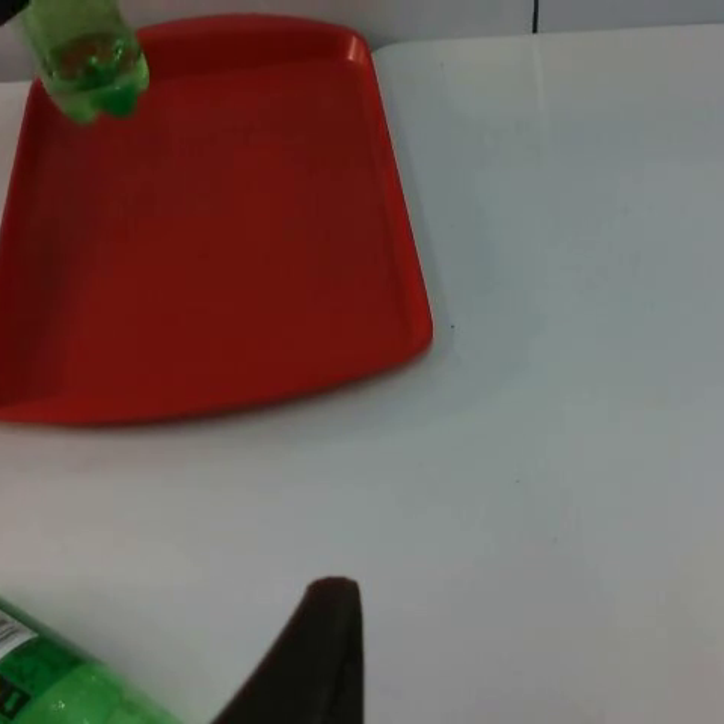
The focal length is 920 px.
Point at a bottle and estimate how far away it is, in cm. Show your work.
Location: (92, 67)
Edge pixels: (40, 71), (135, 38)
Span in the image = √((135 − 40)² + (71 − 38)²) = 101 px
True span ≈ 5.5 cm
Depth = focal length × true span / span in the image = 920 × 5.5 / 101 = 50.1 cm
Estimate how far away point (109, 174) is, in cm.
63.8
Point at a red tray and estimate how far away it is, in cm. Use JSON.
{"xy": [207, 252], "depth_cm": 58.0}
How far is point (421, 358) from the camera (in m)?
0.513
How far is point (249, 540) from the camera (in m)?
0.446
